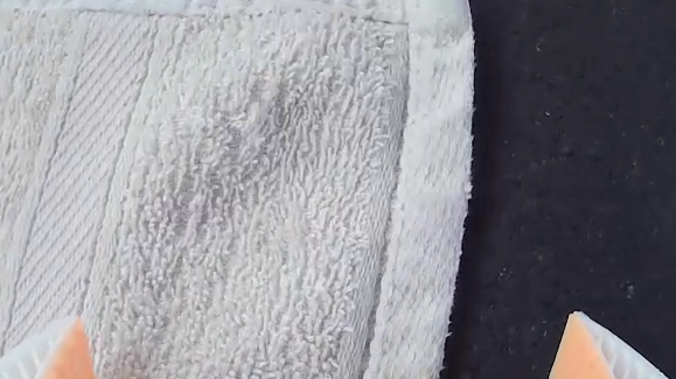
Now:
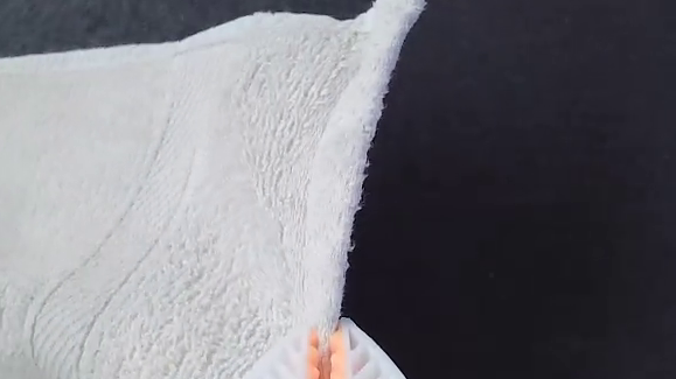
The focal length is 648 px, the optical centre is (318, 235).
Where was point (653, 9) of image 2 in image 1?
[669, 41]
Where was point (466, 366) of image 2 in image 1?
out of view
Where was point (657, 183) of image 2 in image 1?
out of view
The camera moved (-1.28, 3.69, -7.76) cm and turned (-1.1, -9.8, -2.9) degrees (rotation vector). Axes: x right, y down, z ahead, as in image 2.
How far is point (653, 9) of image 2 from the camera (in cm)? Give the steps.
Match in image 1: (669, 41)
Lens distortion: too large to triangulate
Depth by eye ≈ 18.6 cm
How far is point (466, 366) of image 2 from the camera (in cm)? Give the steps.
Match in image 1: out of view, so can't triangulate
Depth by eye ≈ 17.9 cm
